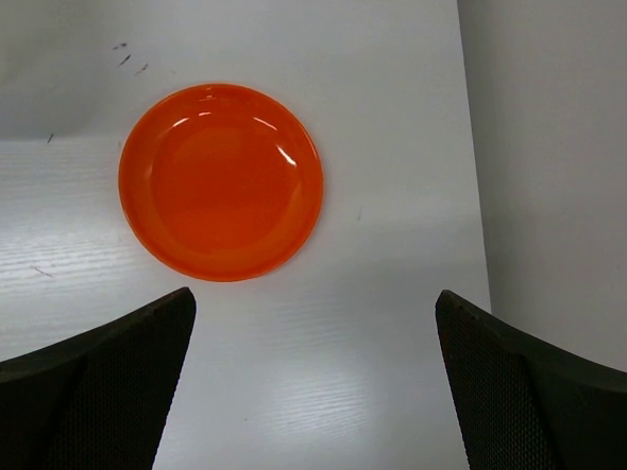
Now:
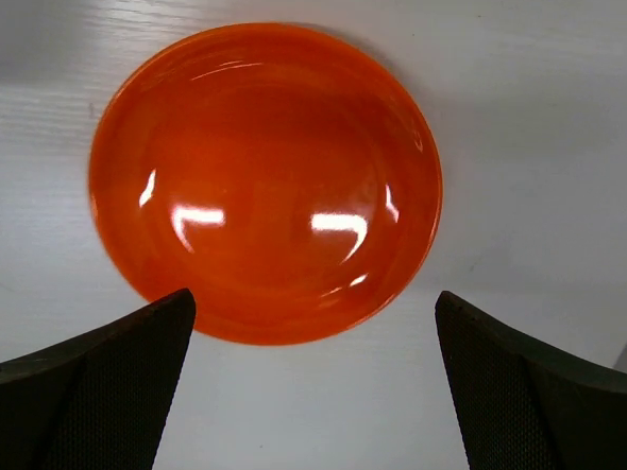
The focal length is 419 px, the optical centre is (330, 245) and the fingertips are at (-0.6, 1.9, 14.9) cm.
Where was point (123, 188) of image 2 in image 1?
[140, 195]
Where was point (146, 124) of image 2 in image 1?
[153, 154]
